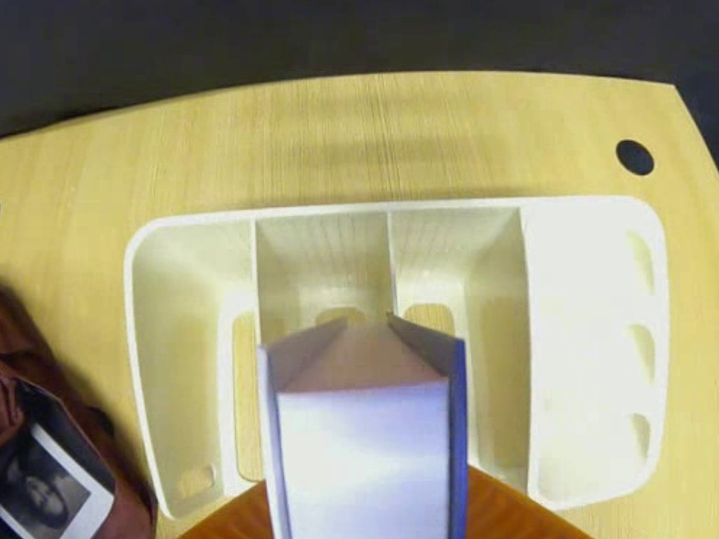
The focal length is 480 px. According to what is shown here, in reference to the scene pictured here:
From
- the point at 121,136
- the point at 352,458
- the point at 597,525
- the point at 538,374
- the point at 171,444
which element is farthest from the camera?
the point at 121,136

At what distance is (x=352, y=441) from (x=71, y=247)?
1.724 ft

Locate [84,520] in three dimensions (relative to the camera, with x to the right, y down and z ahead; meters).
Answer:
(-0.274, 0.283, 0.332)

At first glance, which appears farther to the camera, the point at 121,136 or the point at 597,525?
the point at 121,136

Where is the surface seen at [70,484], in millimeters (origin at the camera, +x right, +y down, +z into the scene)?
(-288, 242, 344)

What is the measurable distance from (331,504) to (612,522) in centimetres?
45.5

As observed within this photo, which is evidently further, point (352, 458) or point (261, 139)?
point (261, 139)

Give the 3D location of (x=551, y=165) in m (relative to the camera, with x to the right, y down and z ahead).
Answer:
(0.219, -0.135, 0.483)

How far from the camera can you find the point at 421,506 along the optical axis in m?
0.070

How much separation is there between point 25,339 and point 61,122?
1.136ft

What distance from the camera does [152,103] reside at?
519 mm

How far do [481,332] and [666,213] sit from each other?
311 mm

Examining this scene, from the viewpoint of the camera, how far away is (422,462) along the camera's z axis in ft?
0.232

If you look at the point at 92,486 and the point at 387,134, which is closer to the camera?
the point at 92,486

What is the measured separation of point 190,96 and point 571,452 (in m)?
0.578

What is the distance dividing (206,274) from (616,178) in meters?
0.456

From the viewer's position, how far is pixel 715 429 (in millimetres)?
371

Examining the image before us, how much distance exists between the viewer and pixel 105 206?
48.2 centimetres

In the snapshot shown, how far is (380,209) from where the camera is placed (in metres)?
0.259

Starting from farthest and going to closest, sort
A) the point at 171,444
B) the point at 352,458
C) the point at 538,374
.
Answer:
1. the point at 171,444
2. the point at 538,374
3. the point at 352,458

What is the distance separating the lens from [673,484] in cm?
35.7

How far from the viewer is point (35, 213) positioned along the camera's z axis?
0.484m

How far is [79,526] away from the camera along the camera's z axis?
33.0 centimetres
